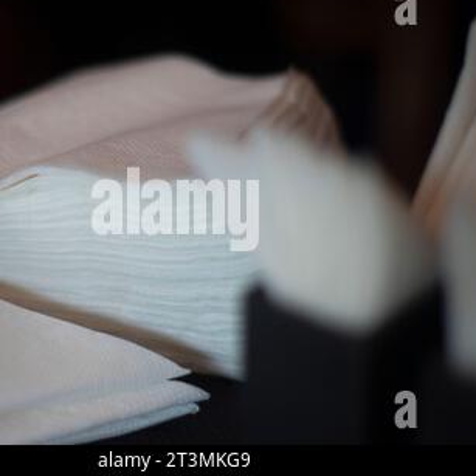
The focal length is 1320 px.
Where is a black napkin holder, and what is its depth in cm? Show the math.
Position in the image: (332, 374)
Opposite edges: (245, 389), (439, 346)
Apparent size = √((439 − 245)² + (389 − 346)²) = 199 px
True size ≈ 6.5 cm
Depth = focal length × true size / apparent size = 1320 × 6.5 / 199 = 43.1 cm
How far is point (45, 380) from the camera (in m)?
0.467
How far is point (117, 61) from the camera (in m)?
0.510
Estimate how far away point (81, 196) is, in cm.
48.6
